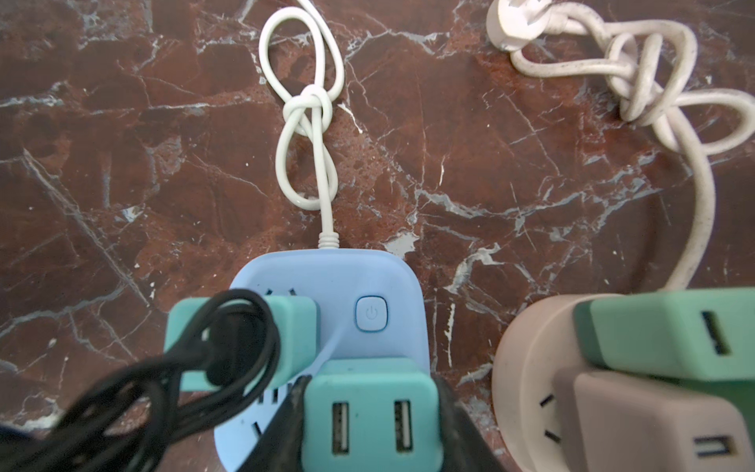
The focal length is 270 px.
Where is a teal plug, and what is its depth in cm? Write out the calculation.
Position in the image: (372, 412)
Edges: (304, 414), (438, 414)
Span in pixels = 438 − 304 = 134 px
Actual span ≈ 3.8 cm
Depth = focal length × actual span / span in pixels = 270 × 3.8 / 134 = 7.7 cm
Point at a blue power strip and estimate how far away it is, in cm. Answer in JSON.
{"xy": [368, 277], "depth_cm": 12.9}
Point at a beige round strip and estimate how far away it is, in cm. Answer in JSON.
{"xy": [527, 368], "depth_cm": 12.3}
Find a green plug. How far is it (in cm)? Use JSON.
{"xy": [654, 327], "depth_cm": 9.0}
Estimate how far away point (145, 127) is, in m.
0.184
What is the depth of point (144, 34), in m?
0.201
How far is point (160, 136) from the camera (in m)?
0.182
